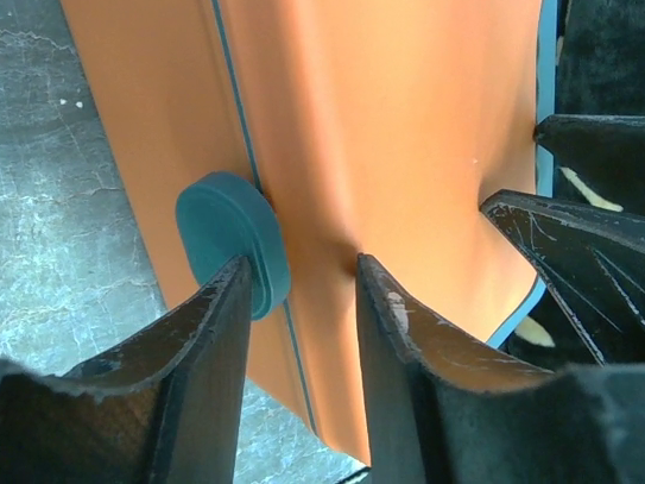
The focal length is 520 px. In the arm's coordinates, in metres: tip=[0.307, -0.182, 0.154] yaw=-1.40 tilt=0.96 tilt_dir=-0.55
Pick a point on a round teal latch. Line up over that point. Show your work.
Round teal latch: pixel (228, 225)
Where the gripper would land: (296, 262)
Offset right in the picture: about -0.011 m
Offset up in the picture: about 0.010 m
Picture right, in the arm's axes = (cos(yaw), sin(yaw)) = (cos(-1.40), sin(-1.40)) = (0.170, -0.985)
Picture up, in the arm's axes = (-sin(yaw), cos(yaw)) = (0.985, 0.170)
Move = offset right * picture right + offset up * picture up = -0.011 * (0.170, -0.985) + 0.010 * (0.985, 0.170) = (0.008, 0.013) m
Goal = tip + move = (0.307, -0.182) + (0.008, 0.013) = (0.315, -0.169) m
Length of the move = sqrt(0.008^2 + 0.013^2) = 0.015 m
Lined up already (within 0.02 m)? 0.015 < 0.02, so yes
